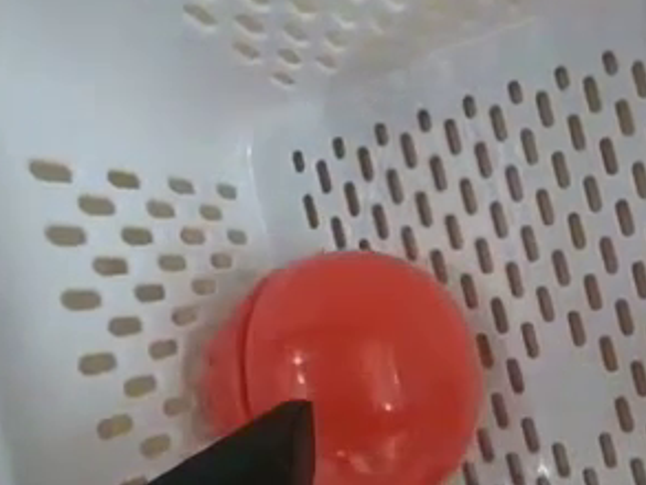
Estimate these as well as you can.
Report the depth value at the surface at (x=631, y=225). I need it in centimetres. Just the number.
15.2
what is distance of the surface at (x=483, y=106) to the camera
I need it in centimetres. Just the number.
16.3
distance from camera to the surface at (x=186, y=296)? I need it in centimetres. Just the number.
15.0
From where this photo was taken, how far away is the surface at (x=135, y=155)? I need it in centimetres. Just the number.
14.7
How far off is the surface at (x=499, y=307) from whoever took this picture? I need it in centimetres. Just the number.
16.3
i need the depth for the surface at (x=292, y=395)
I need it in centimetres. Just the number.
12.5
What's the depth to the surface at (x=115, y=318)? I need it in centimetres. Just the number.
13.1
